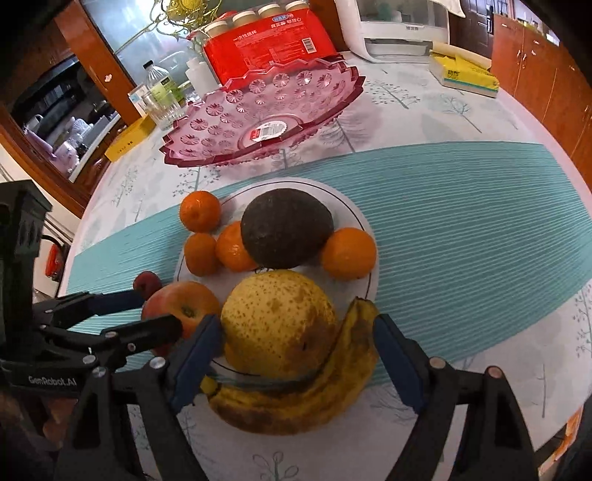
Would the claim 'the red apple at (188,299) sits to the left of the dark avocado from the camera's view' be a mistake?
no
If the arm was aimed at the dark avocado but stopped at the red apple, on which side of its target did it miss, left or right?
left
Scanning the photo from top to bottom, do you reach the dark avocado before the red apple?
yes
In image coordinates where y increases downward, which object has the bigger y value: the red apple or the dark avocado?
the red apple
